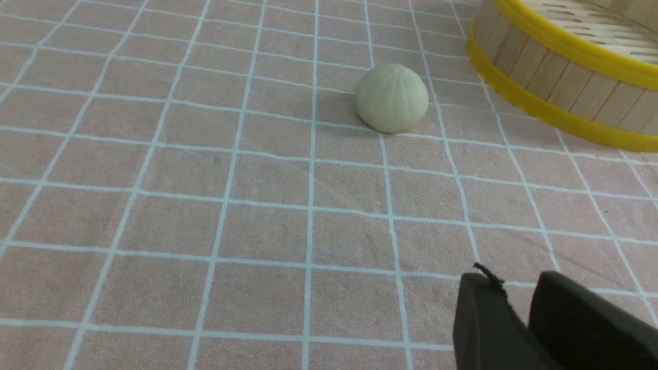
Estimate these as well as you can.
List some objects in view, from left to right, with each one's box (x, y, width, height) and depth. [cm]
pale green round object: [355, 64, 74, 69]; 31.6 cm
yellow bamboo basket: [467, 0, 191, 152]; 33.6 cm

